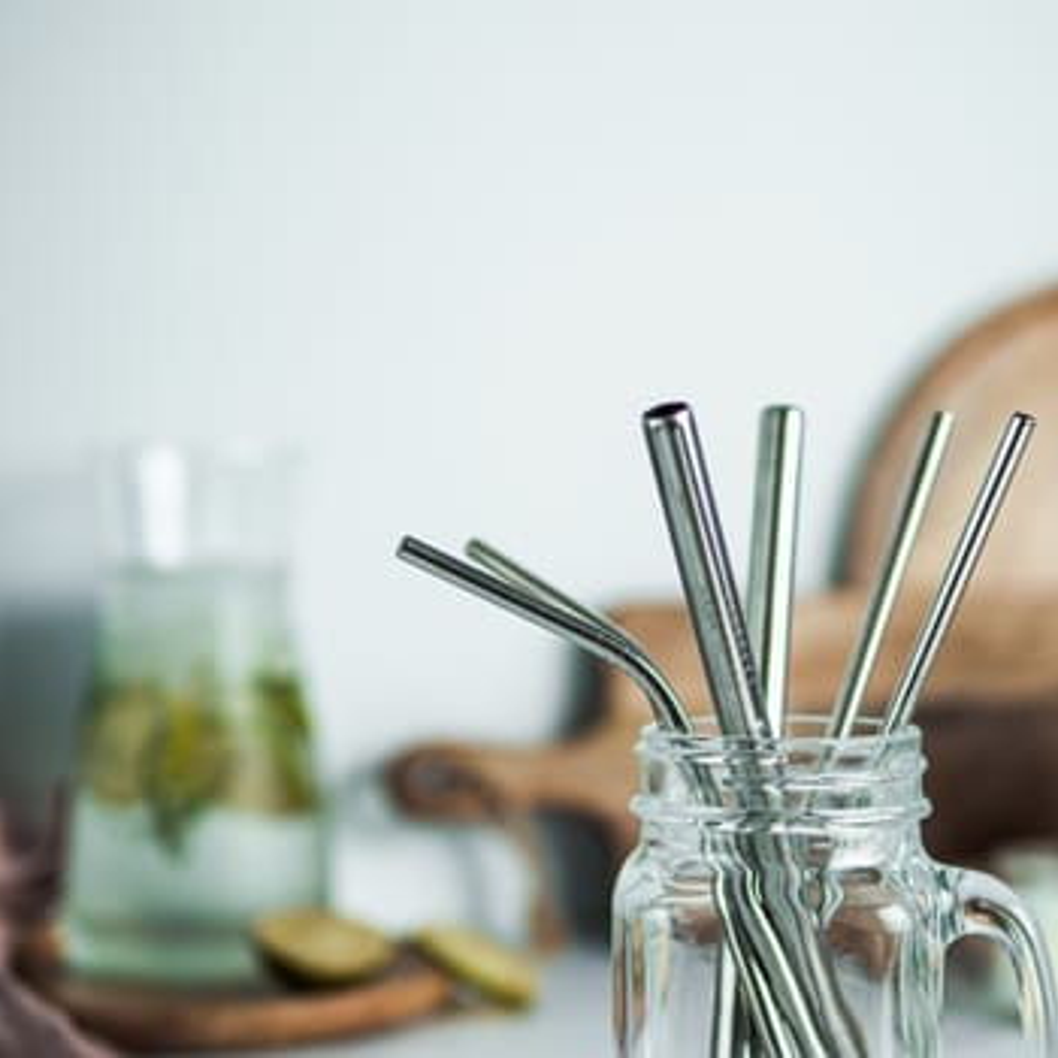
Estimate the physical length of the lemon slice on board near column 321, row 947 from the picture. In centimeters, please.
5.8 centimeters
What's the distance to the lemon slice on board near column 321, row 947 from the camera position (centimeters)?
130.5 centimeters
What's the camera depth reading for the stainless steel straw near column 705, row 569 (centimeters)?
86.4 centimeters
From the stainless steel straw near column 705, row 569, how far is the lemon slice on board near column 321, row 947 (centimeters)?
49.1 centimeters
